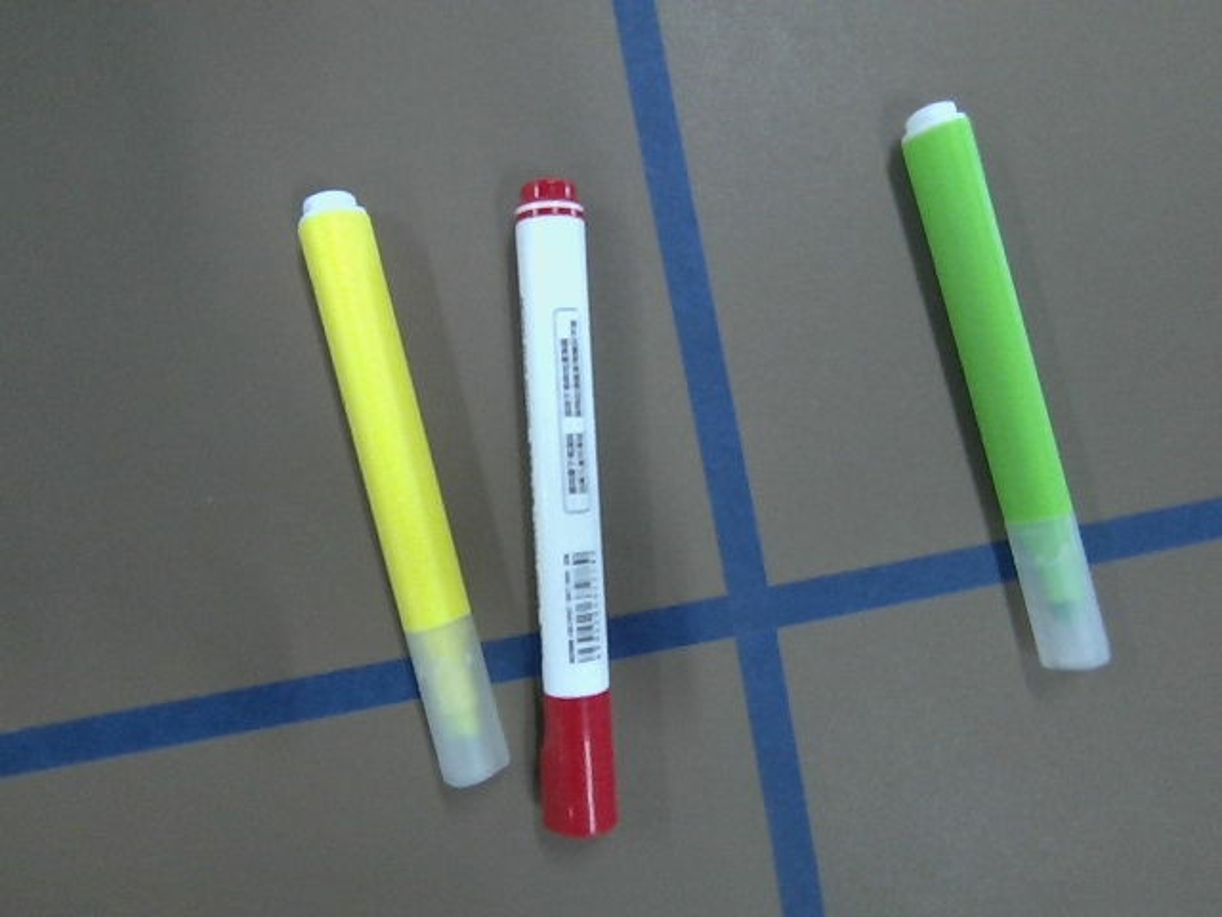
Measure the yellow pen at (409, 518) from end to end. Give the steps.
True span ≈ 13.4 cm
Endpoints: (325, 191), (478, 782)
Span in pixels = √((478 − 325)² + (782 − 191)²) = 610 px
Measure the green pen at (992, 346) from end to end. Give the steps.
True span ≈ 13.3 cm
Endpoints: (928, 106), (1080, 669)
Span in pixels = √((1080 − 928)² + (669 − 106)²) = 583 px
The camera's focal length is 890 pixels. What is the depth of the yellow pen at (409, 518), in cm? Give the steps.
Depth = focal length × true span ÷ span in pixels = 890 × 13.4 ÷ 610 = 19.6 cm
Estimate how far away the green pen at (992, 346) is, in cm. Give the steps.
Depth = focal length × true span ÷ span in pixels = 890 × 13.3 ÷ 583 = 20.3 cm
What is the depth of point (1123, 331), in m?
0.214
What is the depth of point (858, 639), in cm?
21.1
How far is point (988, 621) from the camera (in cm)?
21.2
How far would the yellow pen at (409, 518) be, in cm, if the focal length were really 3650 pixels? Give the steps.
Depth = focal length × true span ÷ span in pixels = 3650 × 13.4 ÷ 610 = 80.2 cm
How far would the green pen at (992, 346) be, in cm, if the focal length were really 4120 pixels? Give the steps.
Depth = focal length × true span ÷ span in pixels = 4120 × 13.3 ÷ 583 = 94.0 cm
